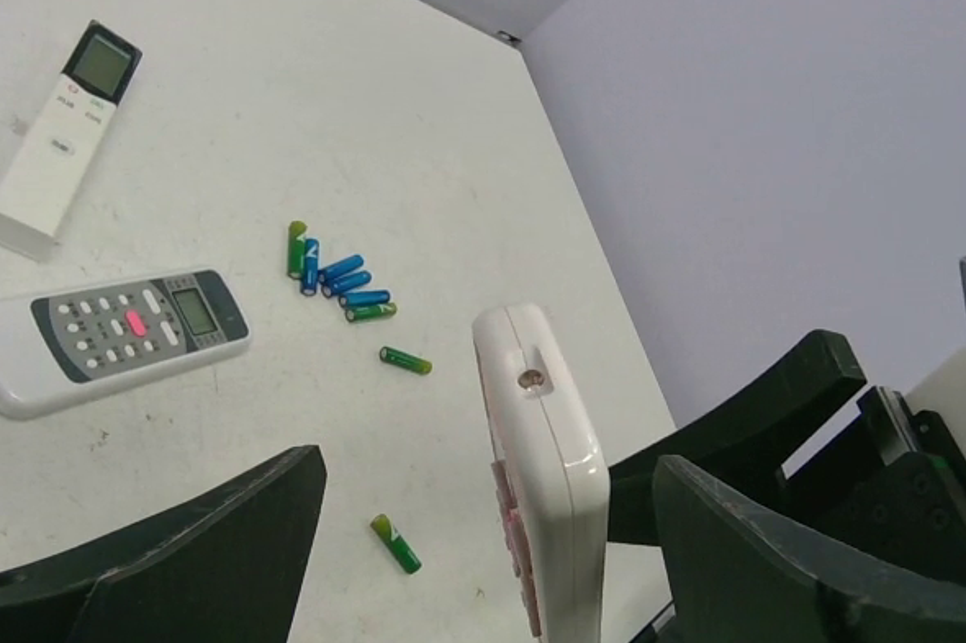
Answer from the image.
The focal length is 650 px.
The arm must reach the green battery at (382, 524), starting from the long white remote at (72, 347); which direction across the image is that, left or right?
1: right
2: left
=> 1
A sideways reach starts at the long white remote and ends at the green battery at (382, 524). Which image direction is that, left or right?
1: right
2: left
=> 1
